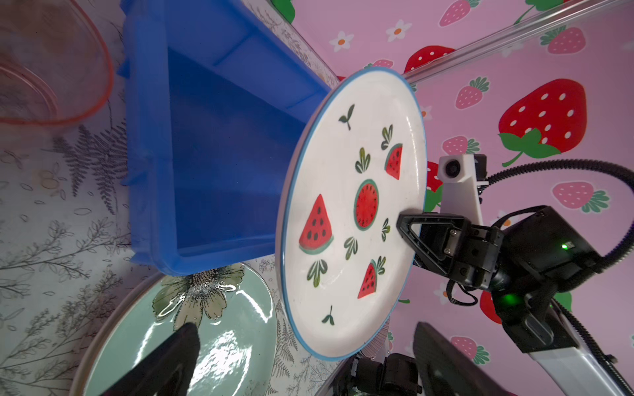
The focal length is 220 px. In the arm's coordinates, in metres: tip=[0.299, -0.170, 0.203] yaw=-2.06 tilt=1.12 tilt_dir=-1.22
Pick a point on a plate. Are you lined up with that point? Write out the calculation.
Plate: pixel (353, 212)
Where the gripper would land if it went straight down: (142, 306)
Error right in the picture ≈ 0.072 m
Error up in the picture ≈ 0.067 m
Picture right, in the arm's axes = (cos(yaw), sin(yaw)) = (cos(-2.06), sin(-2.06)) = (-0.470, -0.883)
Picture up, in the arm's axes = (-sin(yaw), cos(yaw)) = (0.883, -0.470)
Move = error right × picture right + error up × picture up = 0.072 × (-0.470, -0.883) + 0.067 × (0.883, -0.470) = (0.025, -0.095) m
Goal = tip + move = (0.299, -0.170) + (0.025, -0.095) = (0.324, -0.265) m
Length of the move = √(0.025² + (-0.095)²) = 0.098 m
Lined up (within 0.02 m)? 0.098 ≥ 0.02, so no
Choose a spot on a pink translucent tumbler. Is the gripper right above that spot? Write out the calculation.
Pink translucent tumbler: pixel (51, 68)
Where the gripper would land if it went straight down: (142, 306)
Error right in the picture ≈ -0.086 m
Error up in the picture ≈ 0.176 m
Picture right, in the arm's axes = (cos(yaw), sin(yaw)) = (cos(-2.06), sin(-2.06)) = (-0.470, -0.883)
Picture up, in the arm's axes = (-sin(yaw), cos(yaw)) = (0.883, -0.470)
Move = error right × picture right + error up × picture up = -0.086 × (-0.470, -0.883) + 0.176 × (0.883, -0.470) = (0.196, -0.007) m
Goal = tip + move = (0.299, -0.170) + (0.196, -0.007) = (0.495, -0.177) m
Length of the move = √(0.196² + (-0.007)²) = 0.196 m
Lined up (within 0.02 m)? 0.196 ≥ 0.02, so no
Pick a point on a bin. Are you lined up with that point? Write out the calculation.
Bin: pixel (212, 137)
Where the gripper would land if it went straight down: (142, 306)
Error right in the picture ≈ 0.051 m
Error up in the picture ≈ 0.185 m
Picture right, in the arm's axes = (cos(yaw), sin(yaw)) = (cos(-2.06), sin(-2.06)) = (-0.470, -0.883)
Picture up, in the arm's axes = (-sin(yaw), cos(yaw)) = (0.883, -0.470)
Move = error right × picture right + error up × picture up = 0.051 × (-0.470, -0.883) + 0.185 × (0.883, -0.470) = (0.139, -0.132) m
Goal = tip + move = (0.299, -0.170) + (0.139, -0.132) = (0.438, -0.302) m
Length of the move = √(0.139² + (-0.132)²) = 0.192 m
Lined up (within 0.02 m)? 0.192 ≥ 0.02, so no
